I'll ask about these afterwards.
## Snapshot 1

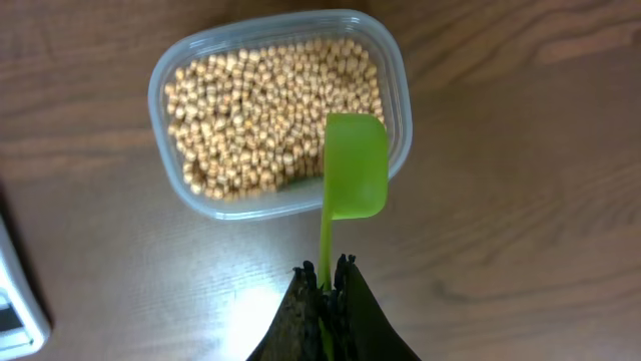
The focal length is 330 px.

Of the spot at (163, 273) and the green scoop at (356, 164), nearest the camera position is the green scoop at (356, 164).
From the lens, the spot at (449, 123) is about 0.292 metres away.
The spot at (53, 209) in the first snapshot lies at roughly 0.262 metres from the camera.
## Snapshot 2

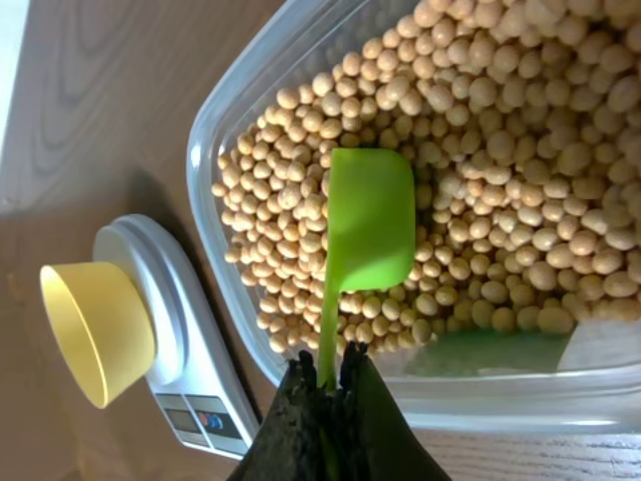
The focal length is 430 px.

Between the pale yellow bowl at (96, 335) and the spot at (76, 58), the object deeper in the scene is the spot at (76, 58).
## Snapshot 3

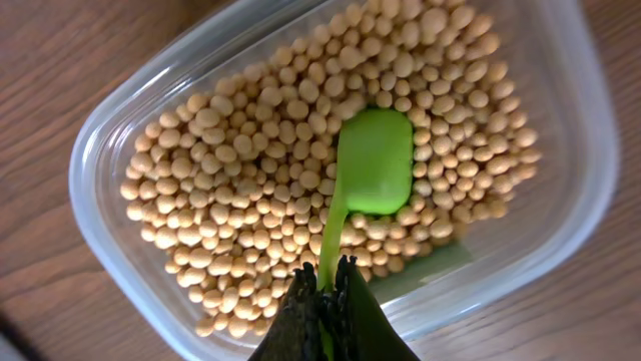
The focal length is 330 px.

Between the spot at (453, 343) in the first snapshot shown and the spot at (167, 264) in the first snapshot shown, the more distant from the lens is the spot at (453, 343) in the first snapshot shown.
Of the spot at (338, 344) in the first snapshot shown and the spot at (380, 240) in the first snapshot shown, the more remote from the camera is the spot at (380, 240) in the first snapshot shown.
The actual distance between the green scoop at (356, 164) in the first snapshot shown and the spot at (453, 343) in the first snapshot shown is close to 0.308 metres.
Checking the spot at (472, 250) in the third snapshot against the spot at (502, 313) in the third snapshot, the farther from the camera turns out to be the spot at (502, 313) in the third snapshot.
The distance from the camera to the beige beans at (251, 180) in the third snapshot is 0.117 metres.
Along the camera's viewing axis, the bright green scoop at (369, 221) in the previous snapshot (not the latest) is 0.114 metres out.
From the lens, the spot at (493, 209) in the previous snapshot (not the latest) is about 0.117 metres away.
